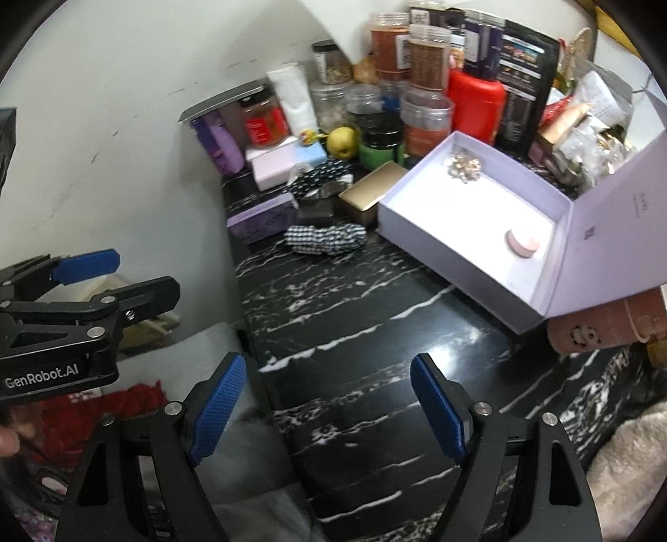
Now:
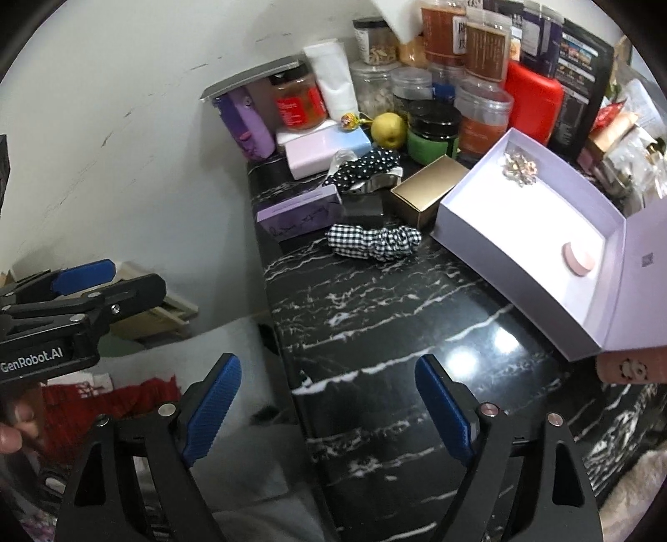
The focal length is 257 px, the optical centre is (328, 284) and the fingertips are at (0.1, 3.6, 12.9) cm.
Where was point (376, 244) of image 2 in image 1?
[326, 240]
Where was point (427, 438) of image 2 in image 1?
[380, 406]
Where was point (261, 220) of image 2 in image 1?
[230, 226]
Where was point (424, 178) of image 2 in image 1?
[369, 182]
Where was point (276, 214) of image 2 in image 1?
[243, 220]
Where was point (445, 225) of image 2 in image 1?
[386, 221]
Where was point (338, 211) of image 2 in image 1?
[295, 215]
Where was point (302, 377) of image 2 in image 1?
[267, 357]
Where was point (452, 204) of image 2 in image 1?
[391, 203]
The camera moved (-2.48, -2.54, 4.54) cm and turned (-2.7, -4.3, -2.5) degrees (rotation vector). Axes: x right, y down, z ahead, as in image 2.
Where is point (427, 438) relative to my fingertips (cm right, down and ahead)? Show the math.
Same point in image 1: (380, 406)
Lens distortion: too large to triangulate
Depth by eye ≈ 19.0 cm
Right of the camera ≈ 9.0 cm
Down from the camera ≈ 14.0 cm
Offset = (right, down, depth) − fingertips = (9.0, 14.0, 19.0) − (0.1, 3.6, 12.9) = (8.9, 10.4, 6.1) cm
If I closed now, would that point be between the fingertips? no
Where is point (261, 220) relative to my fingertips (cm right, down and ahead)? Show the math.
Same point in image 1: (230, 226)
Lens distortion: small
Without the rotation = (230, 226) rotated by (2.7, 4.3, 2.5) degrees = (253, 211)
Shift in y = 211 − 220 = -9 px, too small to triangulate
Depth by eye ≈ 26.2 cm
Right of the camera ≈ -7.2 cm
Down from the camera ≈ -6.8 cm
Offset = (right, down, depth) − fingertips = (-7.2, -6.8, 26.2) − (0.1, 3.6, 12.9) = (-7.3, -10.4, 13.3) cm
If I closed now, would that point be between the fingertips? no
